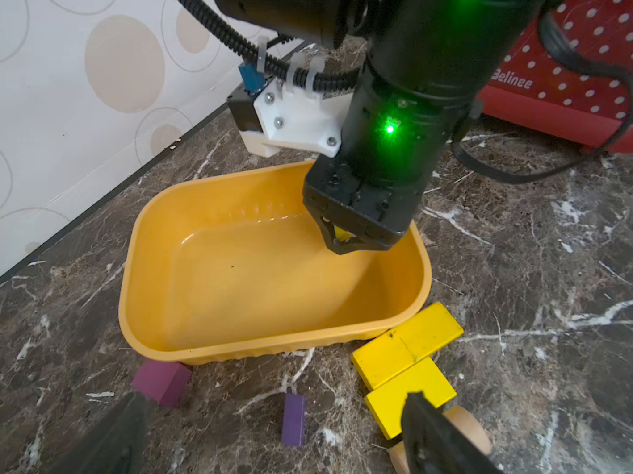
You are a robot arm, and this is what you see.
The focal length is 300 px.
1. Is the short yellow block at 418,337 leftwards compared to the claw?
nope
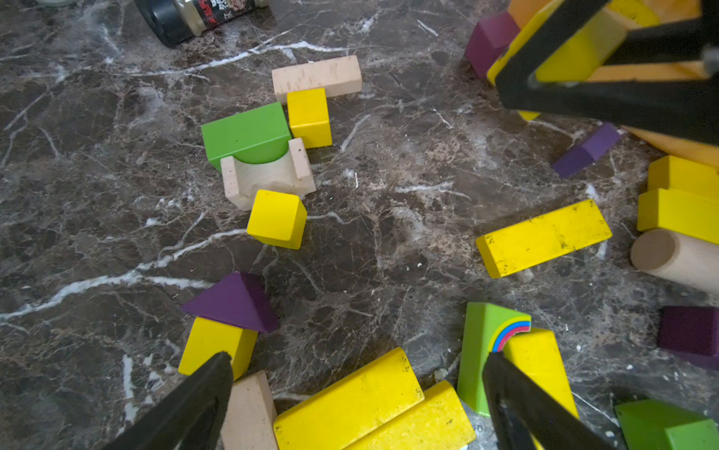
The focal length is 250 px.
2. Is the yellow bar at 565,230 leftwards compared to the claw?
nope
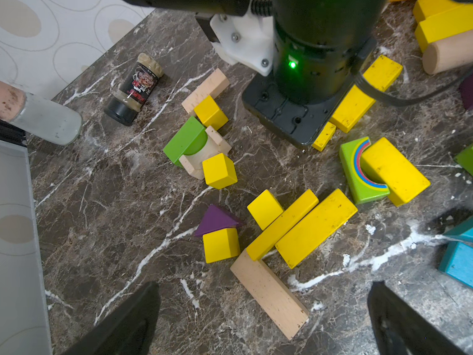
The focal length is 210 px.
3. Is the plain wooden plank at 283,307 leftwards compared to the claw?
nope
